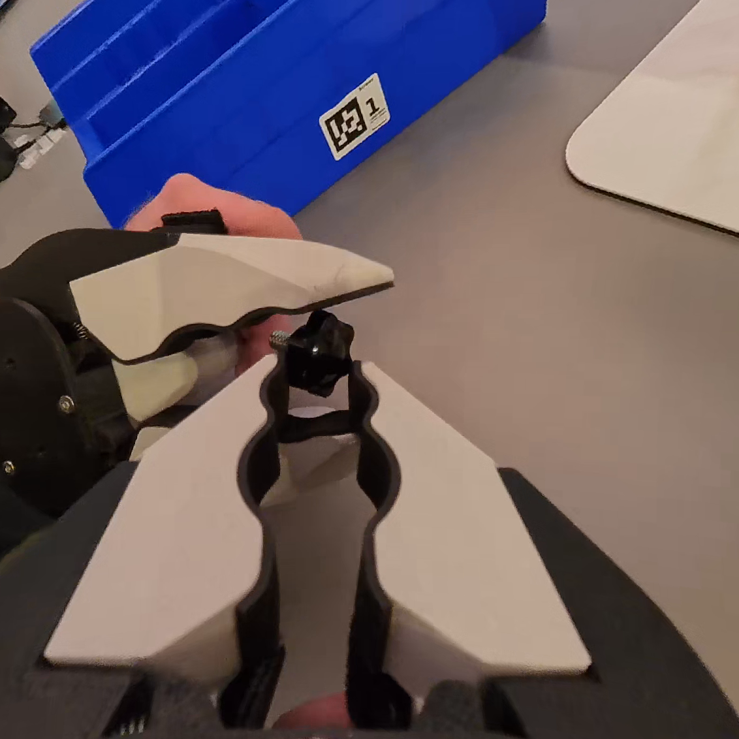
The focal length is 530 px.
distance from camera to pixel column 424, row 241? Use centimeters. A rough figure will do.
29
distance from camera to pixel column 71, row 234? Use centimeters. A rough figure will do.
15
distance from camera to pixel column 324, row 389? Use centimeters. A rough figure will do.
14
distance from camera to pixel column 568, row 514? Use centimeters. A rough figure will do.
20
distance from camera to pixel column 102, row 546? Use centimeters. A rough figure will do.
7
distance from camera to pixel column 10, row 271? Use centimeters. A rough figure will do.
16
